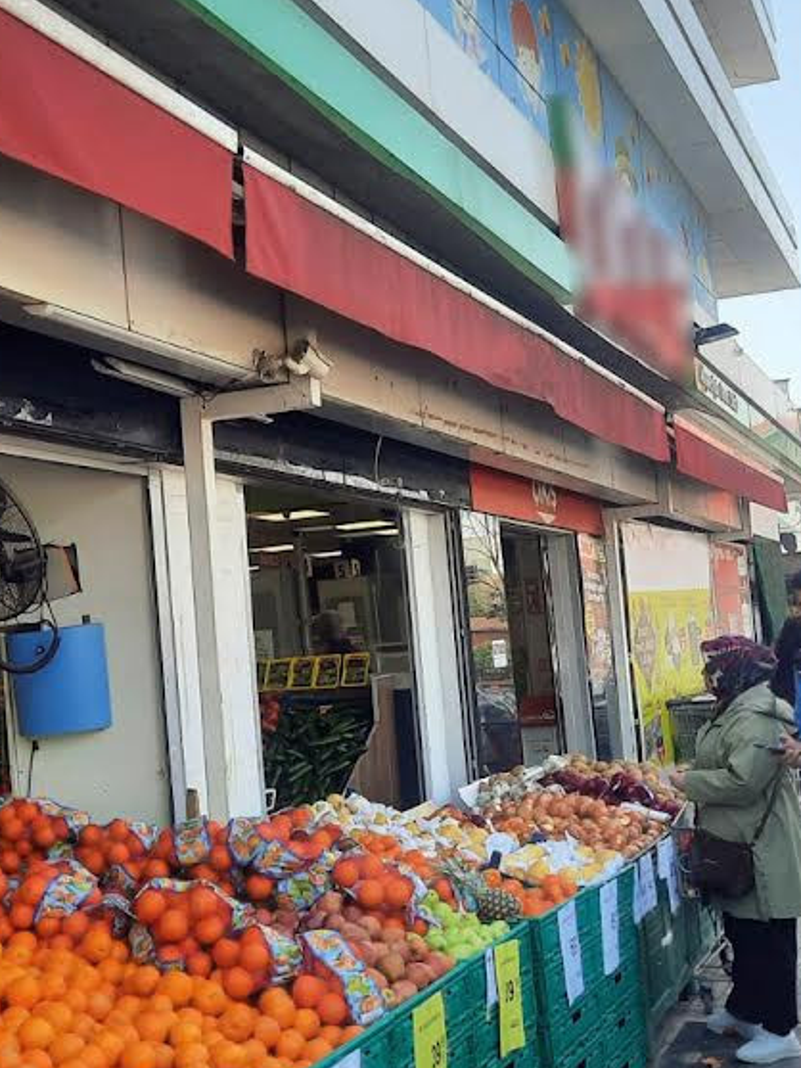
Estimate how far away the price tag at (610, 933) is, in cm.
573.4
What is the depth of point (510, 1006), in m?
4.730
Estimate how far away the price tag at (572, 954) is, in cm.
520.3
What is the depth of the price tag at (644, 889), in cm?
630.7
